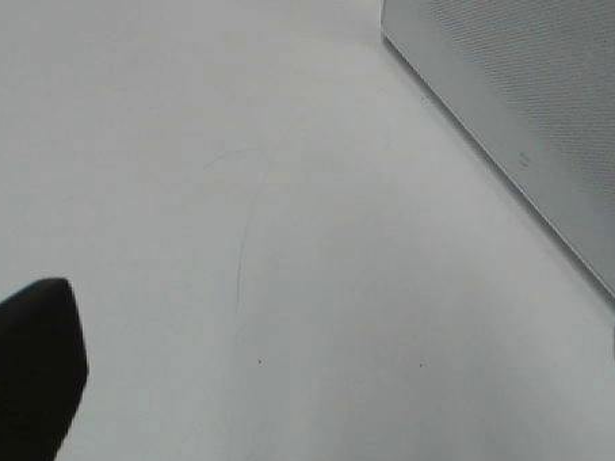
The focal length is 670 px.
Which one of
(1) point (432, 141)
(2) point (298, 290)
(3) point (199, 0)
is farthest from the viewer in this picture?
(3) point (199, 0)

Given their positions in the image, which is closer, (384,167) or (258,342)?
(258,342)

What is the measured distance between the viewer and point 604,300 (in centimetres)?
41.4

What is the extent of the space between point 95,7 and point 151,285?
28.0 centimetres

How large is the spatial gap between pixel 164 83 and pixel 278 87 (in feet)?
0.286

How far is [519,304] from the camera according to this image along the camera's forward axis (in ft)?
1.352

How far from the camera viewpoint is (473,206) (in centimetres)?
45.3

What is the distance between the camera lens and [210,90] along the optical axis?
0.514 meters

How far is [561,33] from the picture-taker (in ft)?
1.167

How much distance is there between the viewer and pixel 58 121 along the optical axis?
492 millimetres

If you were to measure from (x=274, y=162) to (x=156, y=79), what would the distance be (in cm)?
12.4

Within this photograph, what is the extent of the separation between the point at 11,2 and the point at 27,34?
0.047 metres

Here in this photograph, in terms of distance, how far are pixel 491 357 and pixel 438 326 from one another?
35 mm

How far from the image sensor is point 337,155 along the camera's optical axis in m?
0.478

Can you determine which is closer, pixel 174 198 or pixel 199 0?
pixel 174 198

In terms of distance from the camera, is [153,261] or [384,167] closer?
[153,261]

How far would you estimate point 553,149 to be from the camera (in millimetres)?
402

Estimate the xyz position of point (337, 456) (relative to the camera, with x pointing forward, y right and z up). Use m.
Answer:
(0.363, 0.016, -0.116)

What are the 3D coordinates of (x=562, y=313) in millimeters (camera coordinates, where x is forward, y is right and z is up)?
(409, 156, -51)

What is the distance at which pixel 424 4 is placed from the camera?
1.537ft

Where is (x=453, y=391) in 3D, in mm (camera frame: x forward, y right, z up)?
(382, 82, -89)

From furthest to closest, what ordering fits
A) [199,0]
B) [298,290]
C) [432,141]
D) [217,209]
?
1. [199,0]
2. [432,141]
3. [217,209]
4. [298,290]

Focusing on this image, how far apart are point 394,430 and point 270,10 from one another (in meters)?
0.367
